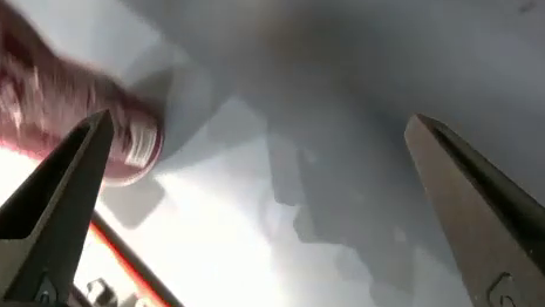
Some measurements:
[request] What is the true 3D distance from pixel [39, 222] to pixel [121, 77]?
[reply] 0.242 m.
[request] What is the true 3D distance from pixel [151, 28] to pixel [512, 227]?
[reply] 0.287 m.
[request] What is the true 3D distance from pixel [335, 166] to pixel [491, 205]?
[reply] 0.184 m.
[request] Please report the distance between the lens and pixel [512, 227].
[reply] 0.083 m.
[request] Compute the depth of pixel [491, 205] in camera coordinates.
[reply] 0.089 m.
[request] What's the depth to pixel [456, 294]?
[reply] 0.257 m.
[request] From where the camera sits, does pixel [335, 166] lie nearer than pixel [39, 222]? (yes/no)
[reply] No.
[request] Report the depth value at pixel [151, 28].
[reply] 0.300 m.
